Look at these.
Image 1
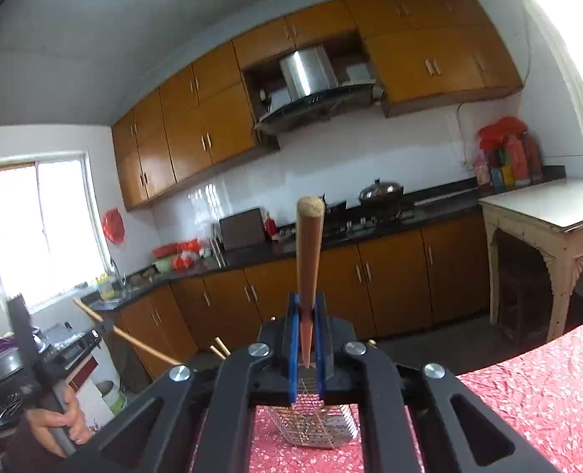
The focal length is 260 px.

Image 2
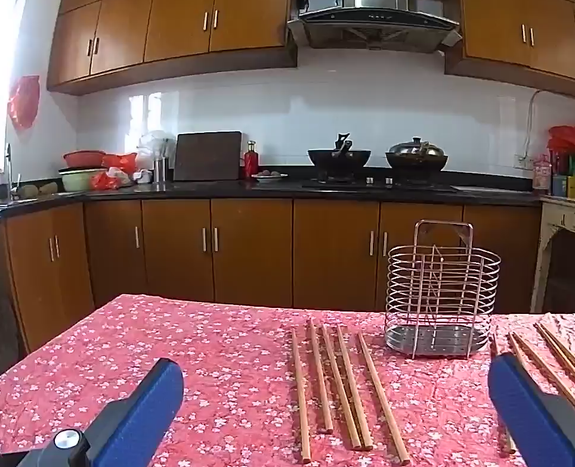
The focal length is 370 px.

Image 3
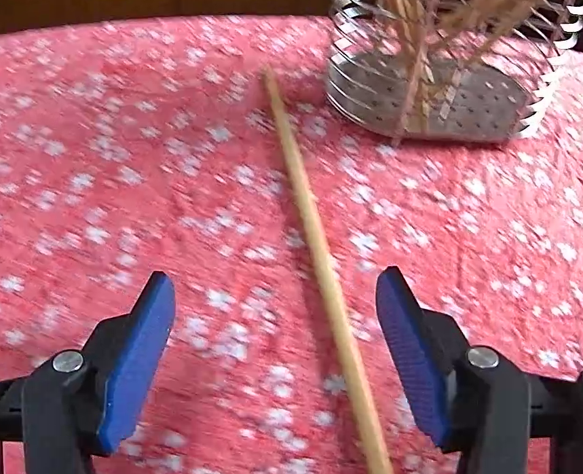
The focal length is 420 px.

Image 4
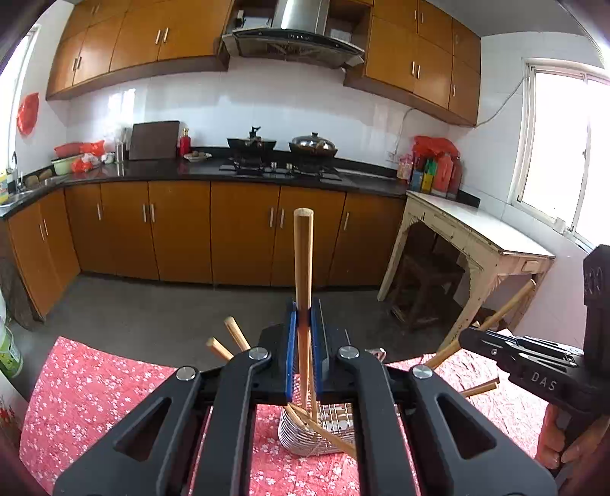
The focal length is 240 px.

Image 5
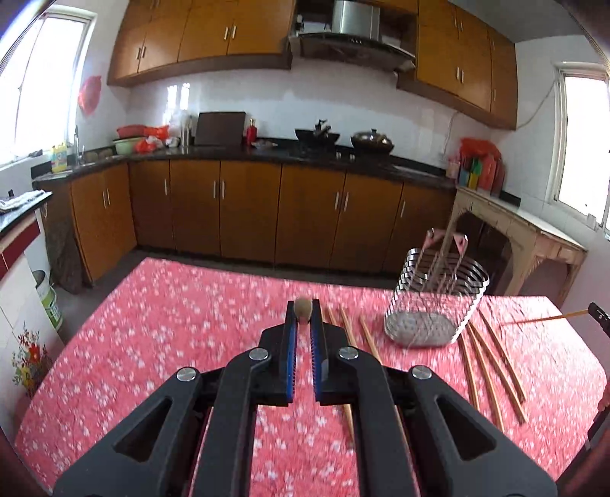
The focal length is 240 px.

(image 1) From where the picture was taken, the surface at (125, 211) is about 7.3 feet away.
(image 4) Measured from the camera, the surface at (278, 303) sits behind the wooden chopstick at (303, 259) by 4.5 feet.
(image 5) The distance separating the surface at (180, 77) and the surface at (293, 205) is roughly 5.4 feet.
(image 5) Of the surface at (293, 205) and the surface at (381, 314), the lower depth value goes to the surface at (381, 314).
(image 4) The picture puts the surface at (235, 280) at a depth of 4.8 feet.
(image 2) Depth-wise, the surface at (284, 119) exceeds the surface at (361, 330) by 5.2 feet.
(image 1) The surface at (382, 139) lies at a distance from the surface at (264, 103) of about 3.3 feet.
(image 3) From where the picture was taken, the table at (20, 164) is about 0.7 feet away.
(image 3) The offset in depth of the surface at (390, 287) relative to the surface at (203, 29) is -0.6 feet.
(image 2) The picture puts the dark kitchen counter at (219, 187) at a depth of 5.9 feet.
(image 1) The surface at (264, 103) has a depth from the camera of 6.2 feet.
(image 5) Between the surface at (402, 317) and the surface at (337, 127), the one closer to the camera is the surface at (402, 317).
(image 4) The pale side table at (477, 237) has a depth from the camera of 2.6 feet.
